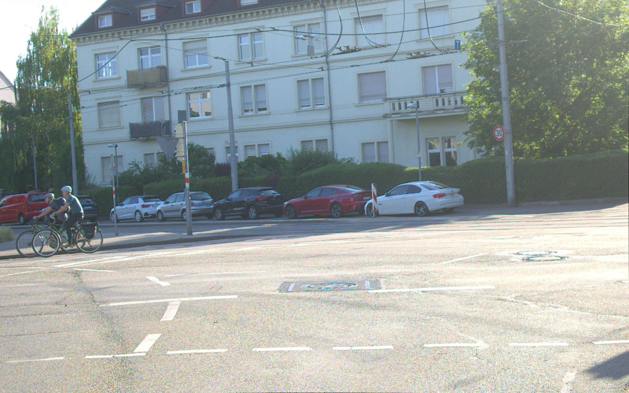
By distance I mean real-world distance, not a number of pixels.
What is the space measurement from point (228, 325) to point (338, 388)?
3.30 metres

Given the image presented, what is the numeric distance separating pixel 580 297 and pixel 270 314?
11.4 feet

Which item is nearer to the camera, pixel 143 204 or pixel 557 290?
pixel 557 290

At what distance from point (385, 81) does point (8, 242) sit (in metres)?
38.4

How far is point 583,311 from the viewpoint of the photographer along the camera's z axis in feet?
37.1

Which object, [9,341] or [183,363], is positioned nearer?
[183,363]

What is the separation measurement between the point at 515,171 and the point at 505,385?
38137 mm

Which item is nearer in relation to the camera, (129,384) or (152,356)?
(129,384)

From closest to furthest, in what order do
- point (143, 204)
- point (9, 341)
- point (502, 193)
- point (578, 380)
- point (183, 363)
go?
point (578, 380) → point (183, 363) → point (9, 341) → point (502, 193) → point (143, 204)

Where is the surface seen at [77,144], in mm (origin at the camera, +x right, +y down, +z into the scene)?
(-15918, -3221, 76162)

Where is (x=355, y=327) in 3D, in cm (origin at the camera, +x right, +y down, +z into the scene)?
(41, 128, 1069)

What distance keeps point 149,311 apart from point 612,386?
6.06 metres

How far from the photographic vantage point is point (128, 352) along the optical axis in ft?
31.6

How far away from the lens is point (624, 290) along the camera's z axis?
12882 millimetres

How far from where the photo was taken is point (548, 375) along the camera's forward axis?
26.9 ft

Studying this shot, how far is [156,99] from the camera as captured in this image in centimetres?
7931

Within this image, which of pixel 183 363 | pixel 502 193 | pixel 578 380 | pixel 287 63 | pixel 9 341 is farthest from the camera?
pixel 287 63

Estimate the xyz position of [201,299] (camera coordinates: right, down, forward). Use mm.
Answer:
(-1299, 1252, 13173)

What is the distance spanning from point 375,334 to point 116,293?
5.45 metres

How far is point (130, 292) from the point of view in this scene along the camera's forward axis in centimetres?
1452

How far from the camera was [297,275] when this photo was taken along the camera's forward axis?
15895 mm

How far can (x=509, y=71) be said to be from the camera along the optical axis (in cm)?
4928

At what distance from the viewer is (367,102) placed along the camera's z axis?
232 ft
